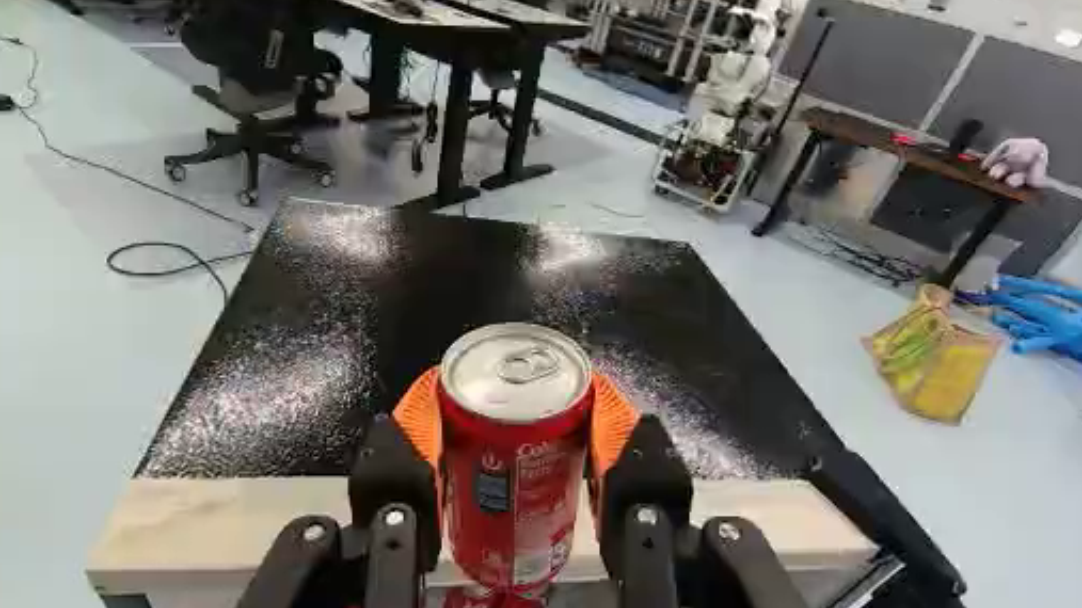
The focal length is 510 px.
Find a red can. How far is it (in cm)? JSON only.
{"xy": [513, 376], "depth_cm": 18.0}
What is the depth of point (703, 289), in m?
0.545
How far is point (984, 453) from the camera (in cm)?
171.1
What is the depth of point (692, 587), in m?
0.117
